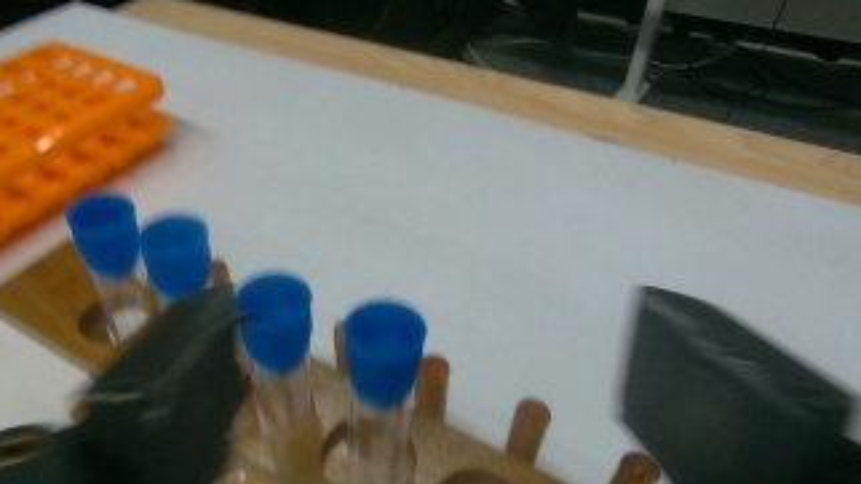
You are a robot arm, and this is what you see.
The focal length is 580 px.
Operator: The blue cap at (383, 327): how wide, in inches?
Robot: 0.5in, roughly.
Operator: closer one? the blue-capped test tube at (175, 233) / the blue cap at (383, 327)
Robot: It's the blue cap.
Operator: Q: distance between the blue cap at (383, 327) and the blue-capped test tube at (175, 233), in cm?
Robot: I get 5.9cm.
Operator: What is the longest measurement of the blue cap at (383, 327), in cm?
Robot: around 2.1cm
